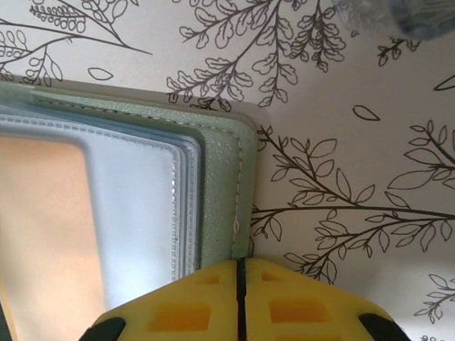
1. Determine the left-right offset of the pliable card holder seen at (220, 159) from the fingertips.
Probably 0.005 m left.
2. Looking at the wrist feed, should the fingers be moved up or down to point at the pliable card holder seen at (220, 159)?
Shift up.
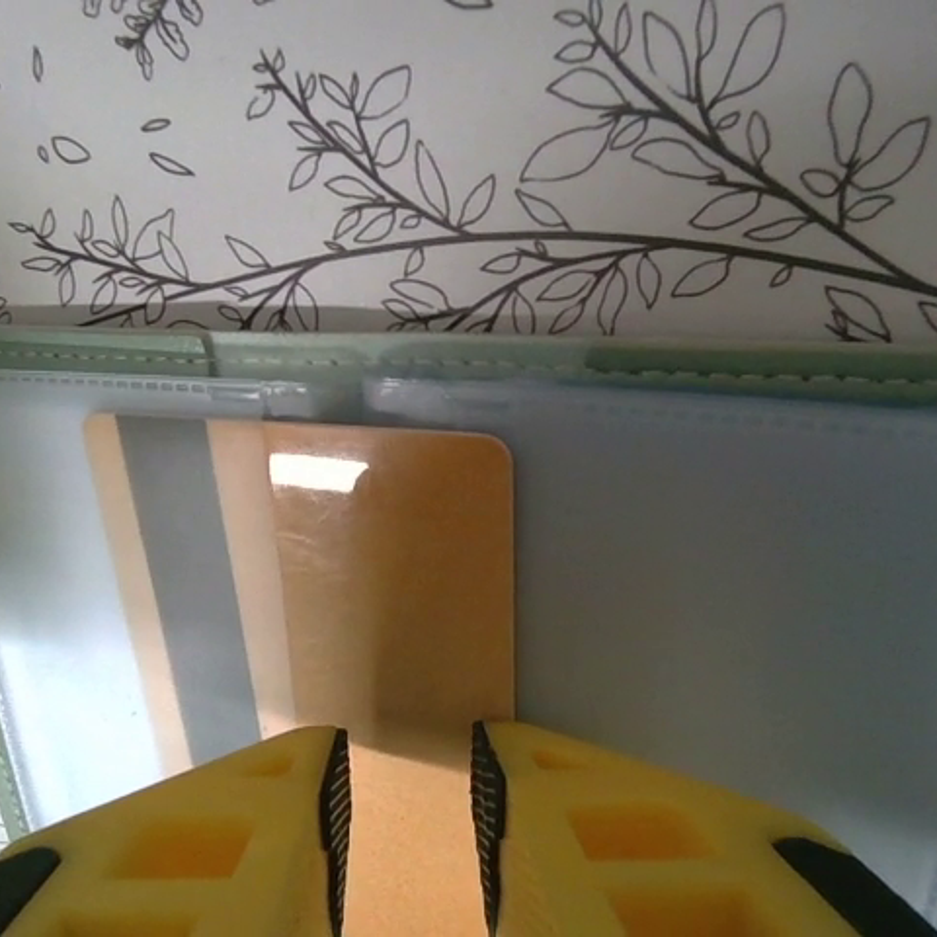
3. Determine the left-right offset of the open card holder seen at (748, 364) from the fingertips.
Probably 0.033 m right.
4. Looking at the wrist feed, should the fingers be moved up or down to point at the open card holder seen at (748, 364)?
Shift up.
